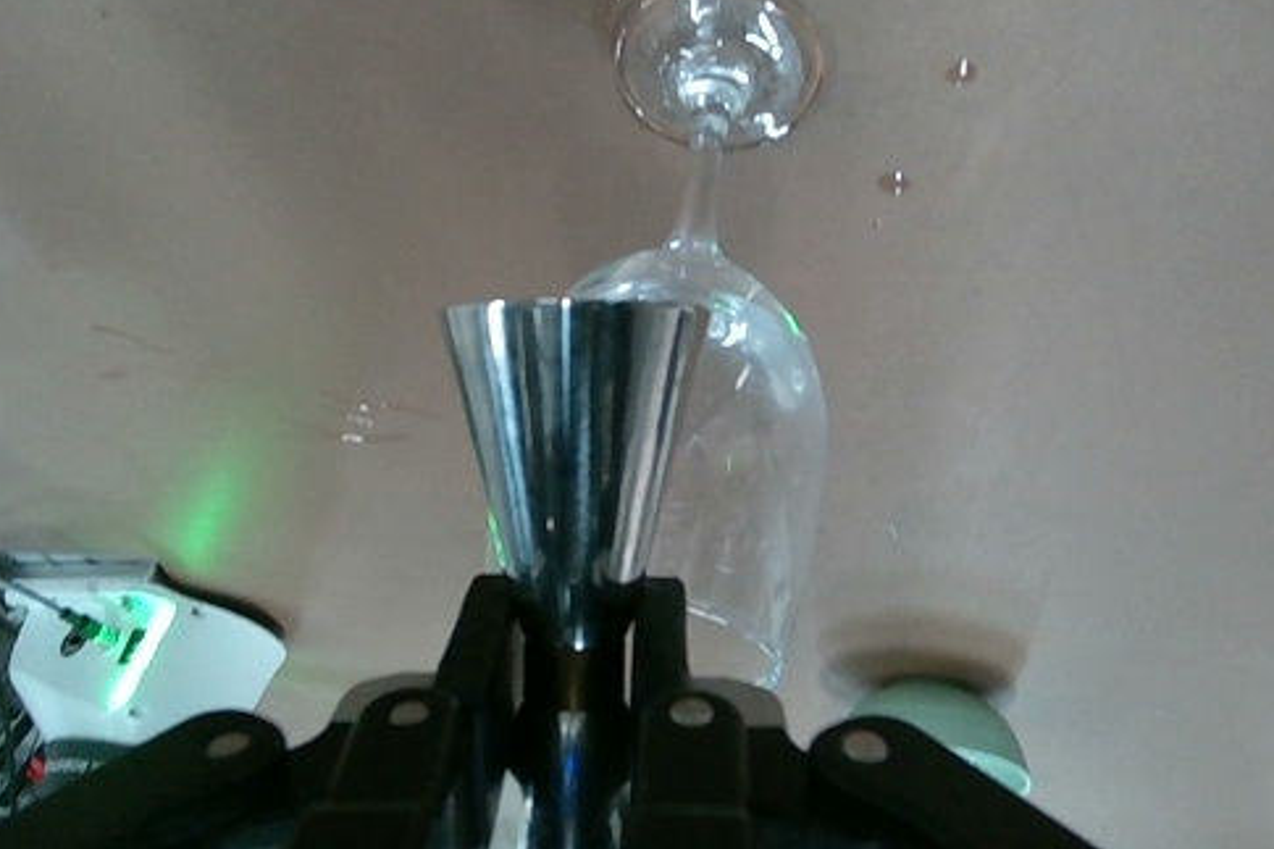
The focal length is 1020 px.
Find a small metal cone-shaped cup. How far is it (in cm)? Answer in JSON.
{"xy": [568, 379], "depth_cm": 13.7}
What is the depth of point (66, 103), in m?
0.39
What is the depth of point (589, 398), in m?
0.14
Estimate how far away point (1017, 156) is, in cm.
34.4
